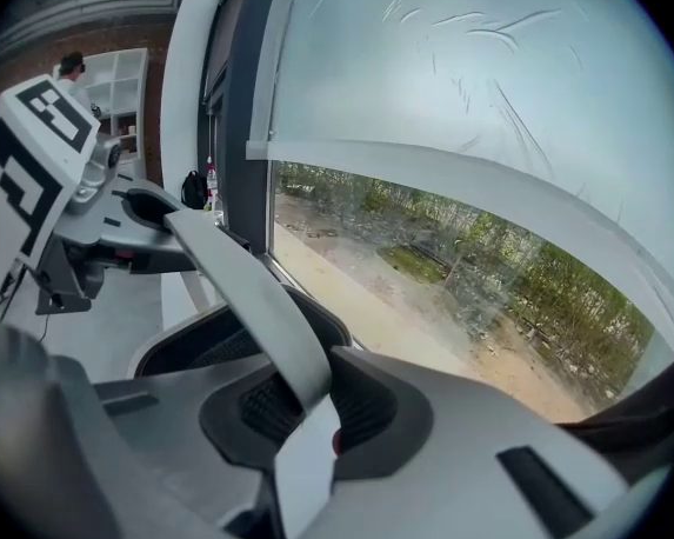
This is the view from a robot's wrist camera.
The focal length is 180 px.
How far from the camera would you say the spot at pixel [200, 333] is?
That's 18.6 centimetres.
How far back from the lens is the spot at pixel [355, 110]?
Roughly 20.5 centimetres.
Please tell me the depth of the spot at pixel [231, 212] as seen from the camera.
About 43.5 centimetres.
